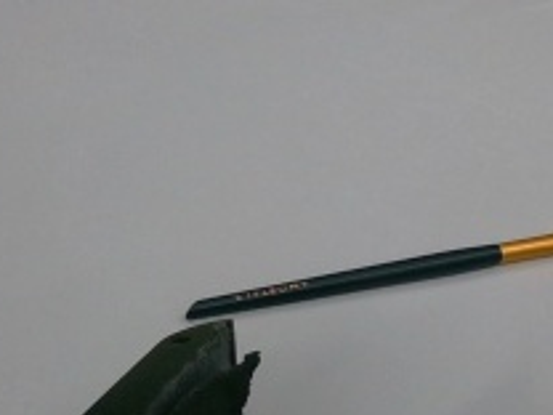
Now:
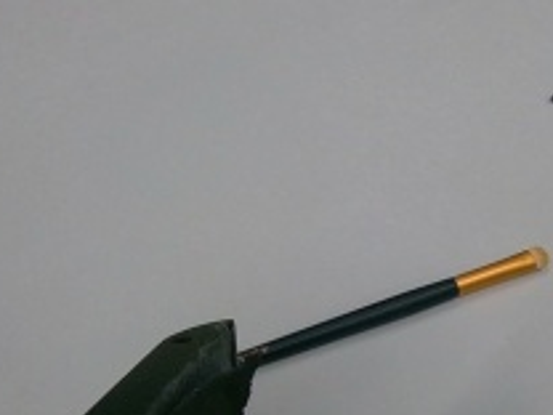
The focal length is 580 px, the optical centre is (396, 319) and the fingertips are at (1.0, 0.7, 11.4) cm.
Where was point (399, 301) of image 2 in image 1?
[437, 259]
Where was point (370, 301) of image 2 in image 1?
[405, 257]
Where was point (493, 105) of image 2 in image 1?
[541, 102]
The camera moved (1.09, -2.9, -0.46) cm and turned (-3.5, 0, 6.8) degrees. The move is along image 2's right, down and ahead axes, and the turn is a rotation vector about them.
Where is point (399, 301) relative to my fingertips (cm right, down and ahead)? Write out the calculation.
Match in image 1: (437, 259)
Lens distortion: small
Without the rotation = (437, 259) rotated by (3.5, 0, -6.8) degrees = (428, 219)
Parallax in y = 219 - 301 = -82 px
Pixels from centre = 219 - 319 = -100 px
Depth = (focal length * move down - pixels from centre * move ahead) / parallax = (580 * (-2.9) - (-100) * (-0.46)) / (-82) = (-1682 - 46) / (-82) = -1728 / (-82) = 21.1 cm
Right of the camera = (x - centre x) * depth / focal length = (399 - 396) * 21.1 / 580 = 0.1 cm
Down from the camera = (y - centre y) * depth / focal length = (301 - 319) * 21.1 / 580 = -0.7 cm
Offset = (right, down, depth) - fingertips = (0.1, -0.7, 21.1) - (1.0, 0.7, 11.4) = (-0.9, -1.4, 9.7) cm
Between the fingers? no
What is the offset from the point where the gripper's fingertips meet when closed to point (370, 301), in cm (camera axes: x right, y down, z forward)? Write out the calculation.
Match in image 1: (405, 257)
Lens distortion: small
Without the rotation = (405, 257) rotated by (3.5, 0, -6.8) degrees = (395, 220)
Parallax in y = 220 - 301 = -81 px
Pixels from centre = 220 - 319 = -99 px
Depth = (focal length * move down - pixels from centre * move ahead) / parallax = (580 * (-2.9) - (-99) * (-0.46)) / (-81) = (-1682 - 45.54) / (-81) = -1727.54 / (-81) = 21.3 cm
Right of the camera = (x - centre x) * depth / focal length = (370 - 396) * 21.3 / 580 = -1.0 cm
Down from the camera = (y - centre y) * depth / focal length = (301 - 319) * 21.3 / 580 = -0.7 cm
Offset = (right, down, depth) - fingertips = (-1.0, -0.7, 21.3) - (1.0, 0.7, 11.4) = (-2.0, -1.4, 9.9) cm
Between the fingers? no
